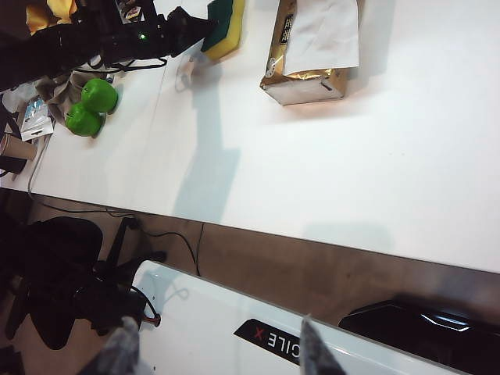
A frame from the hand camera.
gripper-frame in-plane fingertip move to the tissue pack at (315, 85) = 0.072m right, 0.035m down
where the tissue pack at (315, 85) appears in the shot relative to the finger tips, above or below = above
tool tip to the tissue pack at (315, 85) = 0.364m
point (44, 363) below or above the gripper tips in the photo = below
